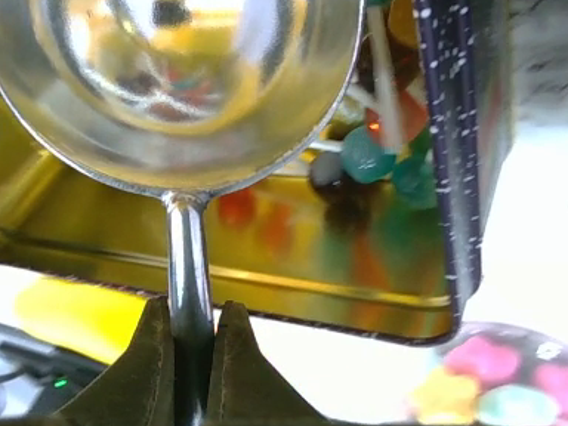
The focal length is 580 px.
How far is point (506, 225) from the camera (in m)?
0.159
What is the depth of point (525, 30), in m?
0.115
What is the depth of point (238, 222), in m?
0.163
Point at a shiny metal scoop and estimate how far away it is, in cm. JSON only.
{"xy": [167, 27], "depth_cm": 10.5}
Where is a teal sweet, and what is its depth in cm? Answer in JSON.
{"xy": [367, 163], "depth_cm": 13.6}
